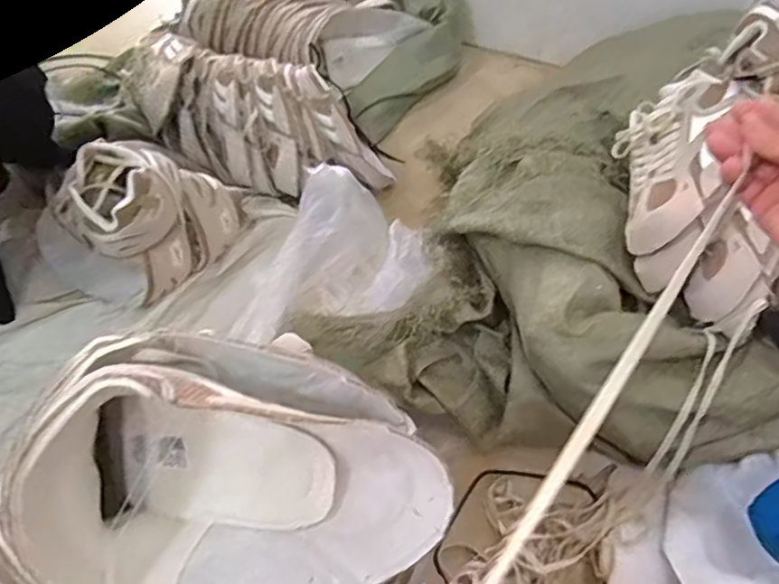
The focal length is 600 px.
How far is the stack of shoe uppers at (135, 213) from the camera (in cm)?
89.6
